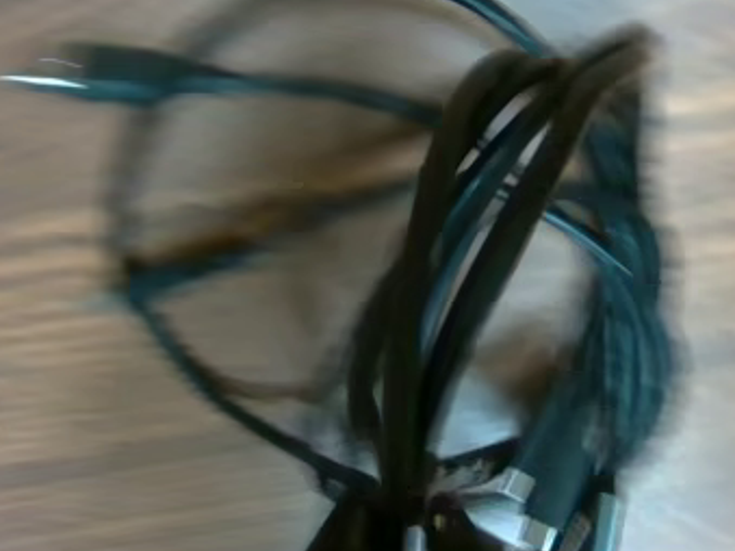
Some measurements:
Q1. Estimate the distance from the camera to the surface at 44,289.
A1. 8.2 inches.

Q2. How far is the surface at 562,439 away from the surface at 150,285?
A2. 5.1 inches.

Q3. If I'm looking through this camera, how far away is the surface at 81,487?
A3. 9.1 inches.

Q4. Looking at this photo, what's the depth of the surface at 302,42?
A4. 7.2 inches.

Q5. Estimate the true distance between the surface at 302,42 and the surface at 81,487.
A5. 6.1 inches.

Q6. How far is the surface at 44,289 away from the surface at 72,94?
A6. 2.3 inches.

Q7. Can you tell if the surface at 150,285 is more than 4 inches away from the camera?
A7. Yes.

